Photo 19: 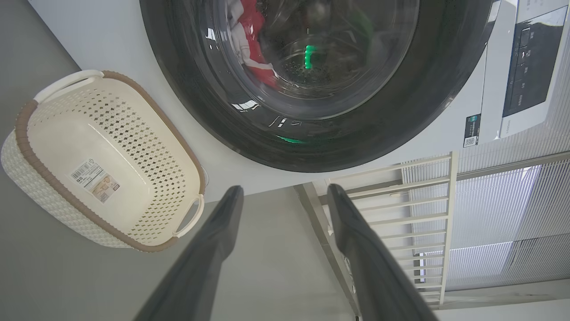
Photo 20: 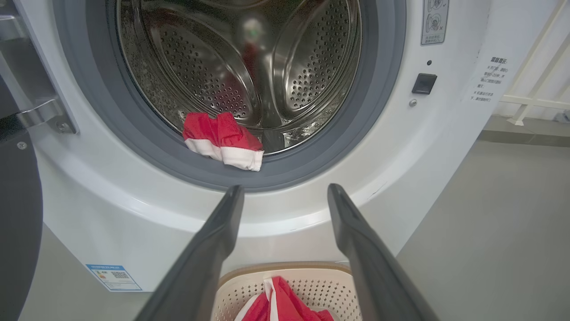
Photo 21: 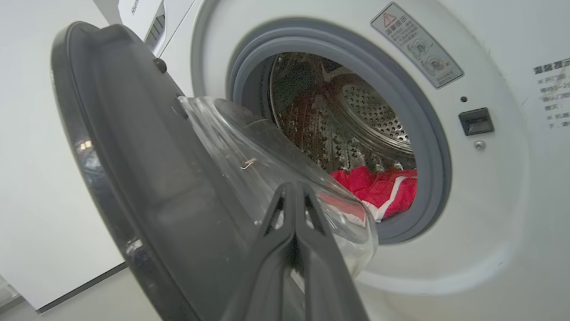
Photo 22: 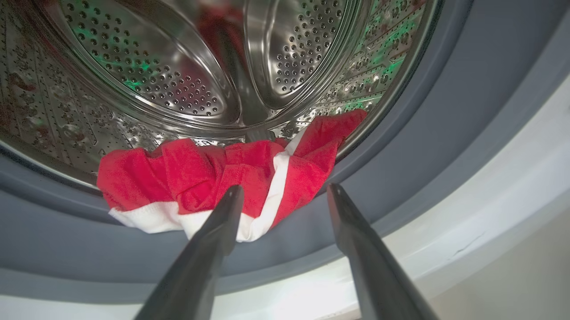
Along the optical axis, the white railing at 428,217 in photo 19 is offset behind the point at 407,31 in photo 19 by 119 centimetres.
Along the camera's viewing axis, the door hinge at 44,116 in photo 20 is 20 centimetres out.
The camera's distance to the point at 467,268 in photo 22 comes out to 16 centimetres.
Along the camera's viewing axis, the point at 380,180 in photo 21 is 47 centimetres out.
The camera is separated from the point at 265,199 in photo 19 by 109 centimetres.
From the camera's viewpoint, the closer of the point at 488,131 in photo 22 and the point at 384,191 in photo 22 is the point at 488,131 in photo 22.
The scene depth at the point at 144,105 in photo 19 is 42 centimetres.
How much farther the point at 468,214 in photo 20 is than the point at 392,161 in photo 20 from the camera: 42 centimetres.
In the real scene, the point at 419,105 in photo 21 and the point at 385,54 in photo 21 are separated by 5 centimetres, point to point.
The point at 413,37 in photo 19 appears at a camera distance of 32 centimetres.
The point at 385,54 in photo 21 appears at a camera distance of 25 centimetres.
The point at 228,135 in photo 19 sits 39 centimetres from the camera.
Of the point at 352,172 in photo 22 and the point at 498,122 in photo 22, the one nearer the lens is the point at 498,122 in photo 22.
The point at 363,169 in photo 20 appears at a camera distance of 30 centimetres.
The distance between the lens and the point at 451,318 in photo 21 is 38 centimetres.
